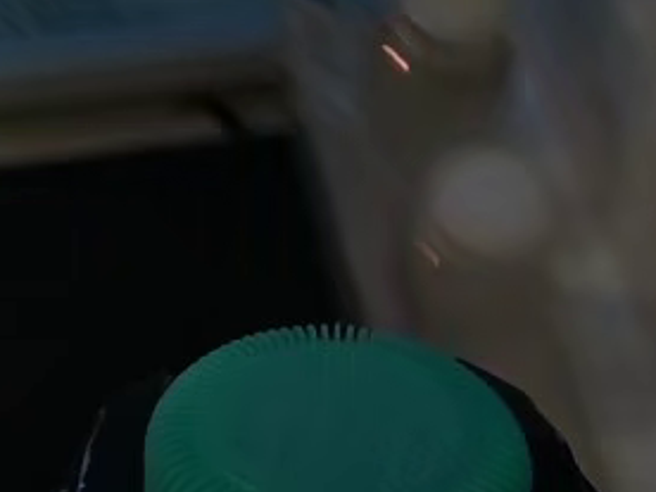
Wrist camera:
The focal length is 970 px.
From this vantage point, how far off is the green cap at (333, 483)? Reply in plain English.

Measured from the camera, the green cap at (333, 483) is 0.07 m away.

Find the distance between point (226, 445) and the camera. Reply in plain English.

Point (226, 445) sits 0.07 m from the camera.

What distance is point (153, 488) from the camera at? Reply in plain English.

From the viewpoint of this photo, point (153, 488) is 0.07 m away.

Tell me how far into the scene point (564, 450) sits, measured from the camera. Reply in plain English.

Looking through the camera, point (564, 450) is about 0.08 m away.

Is point (193, 459) more than 0.037 m from where the picture was taken?

Yep

Say the depth of point (246, 350). Reply in plain English.

Point (246, 350) has a depth from the camera of 0.08 m.

